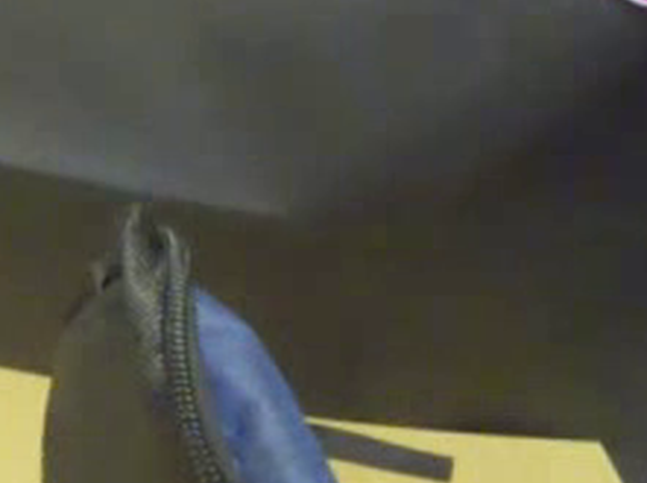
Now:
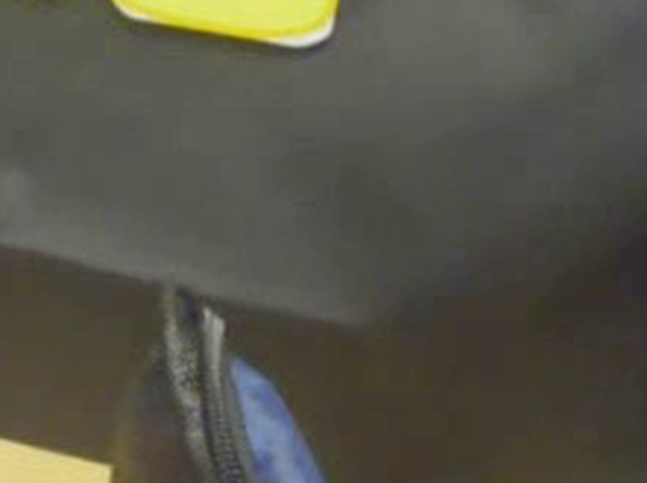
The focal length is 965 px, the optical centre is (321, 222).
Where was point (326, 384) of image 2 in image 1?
[263, 290]
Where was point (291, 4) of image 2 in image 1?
out of view
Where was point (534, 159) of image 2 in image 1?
[456, 48]
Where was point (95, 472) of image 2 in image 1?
[27, 385]
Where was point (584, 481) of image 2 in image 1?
[516, 379]
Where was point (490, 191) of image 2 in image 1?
[412, 81]
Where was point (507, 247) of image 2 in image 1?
[431, 137]
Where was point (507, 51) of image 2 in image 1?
out of view
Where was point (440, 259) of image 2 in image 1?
[364, 150]
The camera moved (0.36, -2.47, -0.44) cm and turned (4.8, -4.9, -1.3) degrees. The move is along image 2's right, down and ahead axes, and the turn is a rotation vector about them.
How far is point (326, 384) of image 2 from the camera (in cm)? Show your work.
Same point in image 1: (263, 290)
Lens distortion: too large to triangulate
Depth ~ 62.1 cm
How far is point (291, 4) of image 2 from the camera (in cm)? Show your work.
Same point in image 1: out of view, so can't triangulate
Depth ~ 56.5 cm
